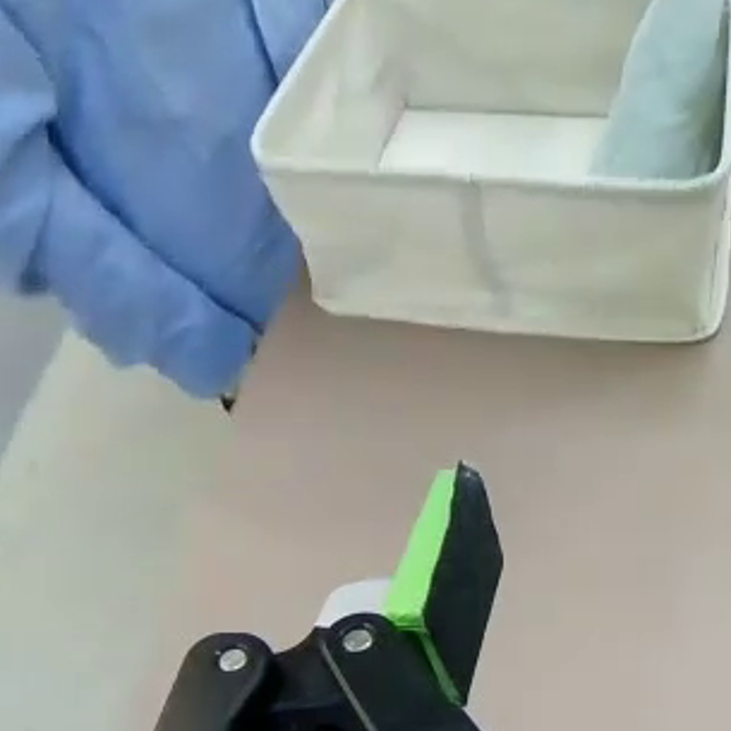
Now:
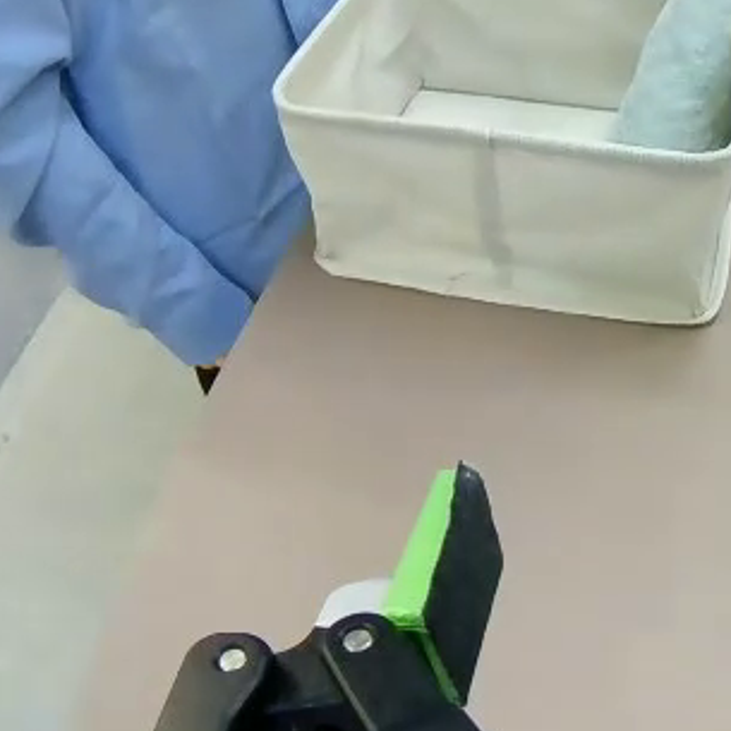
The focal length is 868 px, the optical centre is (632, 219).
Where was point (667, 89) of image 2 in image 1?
[652, 106]
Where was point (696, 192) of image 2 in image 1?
[686, 219]
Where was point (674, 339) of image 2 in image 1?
[677, 356]
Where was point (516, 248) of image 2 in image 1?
[512, 279]
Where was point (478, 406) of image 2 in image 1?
[485, 441]
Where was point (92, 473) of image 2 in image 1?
[122, 492]
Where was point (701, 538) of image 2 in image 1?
[713, 561]
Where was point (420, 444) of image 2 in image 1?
[431, 484]
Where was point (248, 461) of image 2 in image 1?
[264, 513]
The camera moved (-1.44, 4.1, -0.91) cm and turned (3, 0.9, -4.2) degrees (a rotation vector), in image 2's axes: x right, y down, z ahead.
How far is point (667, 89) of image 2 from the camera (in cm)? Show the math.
In image 1: (652, 106)
Lens distortion: small
Corrected for the turn = (652, 106) rotated by (-3, -0.9, 4.2) degrees = (645, 153)
Parallax in y = 153 - 89 = 64 px
Pixels from centre = 153 - 219 = -66 px
Depth = (focal length * move down - pixels from centre * move ahead) / parallax = (868 * 4.1 - (-66) * (-0.91)) / 64 = (3558.8 - 60.06) / 64 = 3498.74 / 64 = 54.7 cm
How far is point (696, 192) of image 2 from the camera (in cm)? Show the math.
In image 1: (686, 219)
Lens distortion: small
Corrected for the turn = (686, 219) rotated by (-3, -0.9, 4.2) degrees = (671, 268)
Parallax in y = 268 - 192 = 76 px
Pixels from centre = 268 - 219 = 49 px
Depth = (focal length * move down - pixels from centre * move ahead) / parallax = (868 * 4.1 - 49 * (-0.91)) / 76 = (3558.8 - (-44.59)) / 76 = 3603.39 / 76 = 47.4 cm
